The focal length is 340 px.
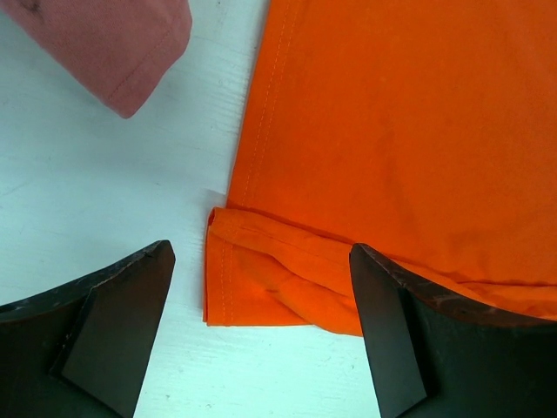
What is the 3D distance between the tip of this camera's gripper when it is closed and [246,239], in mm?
75

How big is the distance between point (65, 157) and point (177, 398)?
0.650ft

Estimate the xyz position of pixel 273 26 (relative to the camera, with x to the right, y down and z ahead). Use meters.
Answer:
(0.001, -0.112, 0.205)

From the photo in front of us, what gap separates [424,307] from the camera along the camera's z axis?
7.8 cm

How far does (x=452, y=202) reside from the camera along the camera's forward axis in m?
0.263

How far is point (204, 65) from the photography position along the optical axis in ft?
0.672

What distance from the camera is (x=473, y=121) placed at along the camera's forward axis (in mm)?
247

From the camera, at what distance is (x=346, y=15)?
21.1 cm

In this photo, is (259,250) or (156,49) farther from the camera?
(259,250)

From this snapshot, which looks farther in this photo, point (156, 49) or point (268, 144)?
point (268, 144)

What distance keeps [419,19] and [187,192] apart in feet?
0.618

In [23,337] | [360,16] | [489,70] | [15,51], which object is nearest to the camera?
[23,337]

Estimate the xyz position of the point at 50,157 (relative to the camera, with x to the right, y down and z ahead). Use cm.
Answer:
(-13.3, -3.3, 20.3)

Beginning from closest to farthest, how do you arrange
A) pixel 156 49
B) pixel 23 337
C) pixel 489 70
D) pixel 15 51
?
pixel 23 337 < pixel 156 49 < pixel 15 51 < pixel 489 70

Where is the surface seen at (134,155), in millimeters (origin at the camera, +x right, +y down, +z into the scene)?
(-86, -35, 212)

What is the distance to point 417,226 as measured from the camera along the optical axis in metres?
0.263

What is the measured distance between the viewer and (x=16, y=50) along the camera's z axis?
185mm

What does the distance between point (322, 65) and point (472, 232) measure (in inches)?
7.07

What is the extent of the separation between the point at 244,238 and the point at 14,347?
0.542 feet

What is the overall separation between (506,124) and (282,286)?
0.206 meters

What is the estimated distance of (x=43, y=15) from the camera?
0.390 ft

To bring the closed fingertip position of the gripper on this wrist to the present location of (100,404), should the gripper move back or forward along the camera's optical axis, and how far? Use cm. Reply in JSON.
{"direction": "back", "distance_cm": 5.8}

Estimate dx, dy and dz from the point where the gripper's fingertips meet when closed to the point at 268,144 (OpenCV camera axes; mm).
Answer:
(3, -61, 75)

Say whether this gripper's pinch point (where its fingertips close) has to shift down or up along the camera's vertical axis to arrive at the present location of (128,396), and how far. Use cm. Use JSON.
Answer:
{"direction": "down", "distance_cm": 4.2}

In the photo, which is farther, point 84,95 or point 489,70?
point 489,70

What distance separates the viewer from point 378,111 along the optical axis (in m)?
0.232

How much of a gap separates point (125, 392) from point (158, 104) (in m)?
0.159
